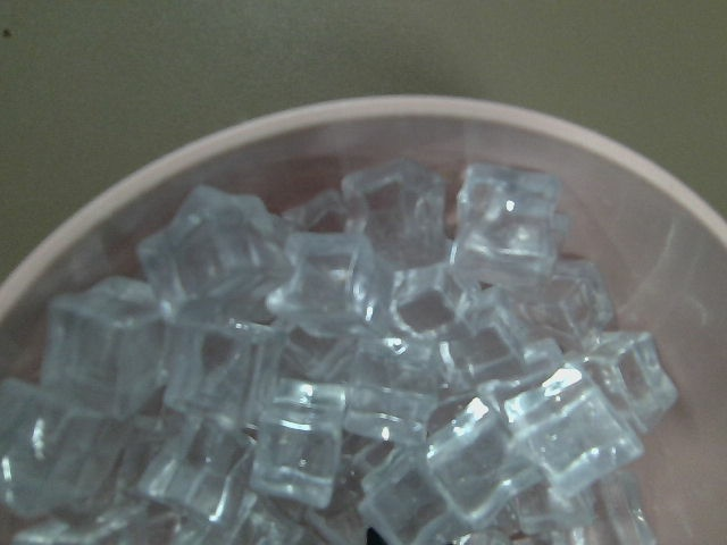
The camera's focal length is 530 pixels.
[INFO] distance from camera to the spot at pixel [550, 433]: 5.8 inches
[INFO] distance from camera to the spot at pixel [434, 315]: 5.5 inches
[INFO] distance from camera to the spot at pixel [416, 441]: 5.7 inches
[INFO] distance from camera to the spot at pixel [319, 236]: 4.8 inches
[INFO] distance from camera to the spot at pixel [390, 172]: 5.2 inches
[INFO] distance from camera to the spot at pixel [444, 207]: 5.3 inches
